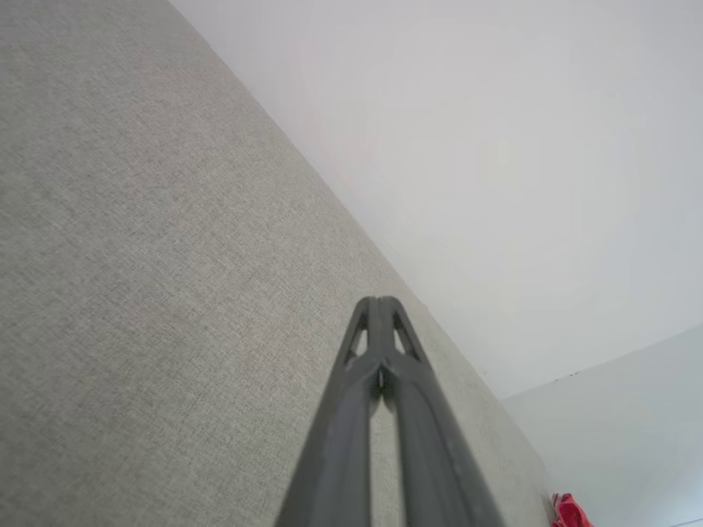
> Check whether the distance from the camera to the point at column 34, row 263 is below 40 centimetres. True or false?
true
> Is the point at column 466, row 211 nearer the camera than the point at column 97, row 195 is? True or false?
false
> Say the depth of the point at column 162, row 417.
It's 17.1 centimetres away.
> 100 centimetres: is the point at column 336, row 104 farther than that from the camera? True or false?
false
